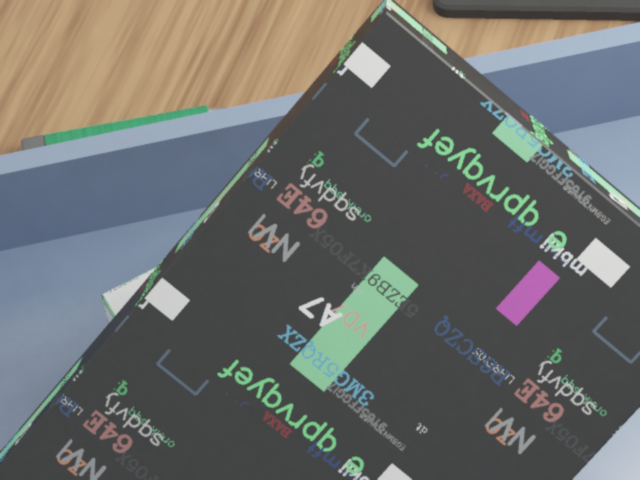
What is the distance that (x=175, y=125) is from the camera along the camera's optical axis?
1.099 meters

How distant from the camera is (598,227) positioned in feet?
2.915

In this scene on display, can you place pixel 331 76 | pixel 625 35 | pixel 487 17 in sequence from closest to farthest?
pixel 331 76
pixel 625 35
pixel 487 17

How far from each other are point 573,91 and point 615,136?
46mm

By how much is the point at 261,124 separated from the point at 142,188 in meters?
0.076

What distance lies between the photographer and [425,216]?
89.0 cm

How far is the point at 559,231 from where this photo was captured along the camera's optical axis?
0.890 meters

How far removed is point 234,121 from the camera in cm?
109.9

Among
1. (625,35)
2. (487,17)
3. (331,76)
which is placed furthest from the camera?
(487,17)

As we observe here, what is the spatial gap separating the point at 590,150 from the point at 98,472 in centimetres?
37.6

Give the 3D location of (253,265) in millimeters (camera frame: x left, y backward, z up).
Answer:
(28, -899, -11)

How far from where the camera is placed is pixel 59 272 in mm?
1140

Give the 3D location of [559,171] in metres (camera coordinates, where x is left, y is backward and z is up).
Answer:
(-0.099, -0.883, 0.028)

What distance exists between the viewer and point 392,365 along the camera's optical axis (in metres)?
0.907

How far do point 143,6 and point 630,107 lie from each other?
28.6 centimetres

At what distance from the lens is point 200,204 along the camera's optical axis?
3.787 ft

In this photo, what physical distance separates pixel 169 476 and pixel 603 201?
0.221 m

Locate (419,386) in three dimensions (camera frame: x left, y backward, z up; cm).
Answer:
(-4.2, -90.9, -6.2)

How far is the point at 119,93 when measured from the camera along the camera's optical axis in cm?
120.2

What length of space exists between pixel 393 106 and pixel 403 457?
0.153 meters

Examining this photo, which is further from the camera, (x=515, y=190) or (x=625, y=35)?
(x=625, y=35)

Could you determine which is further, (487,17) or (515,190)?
(487,17)

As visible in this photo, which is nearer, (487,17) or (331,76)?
(331,76)
